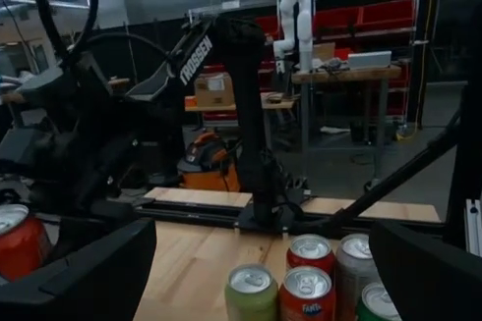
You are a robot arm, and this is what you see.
Question: Estimate the straight-line distance from the gripper tips to the canned beverage @ column 0, row 244.
Answer: 23 cm.

Question: Compute the distance between the fingertips and the red cola can @ column 310, row 253.
Answer: 32 cm.

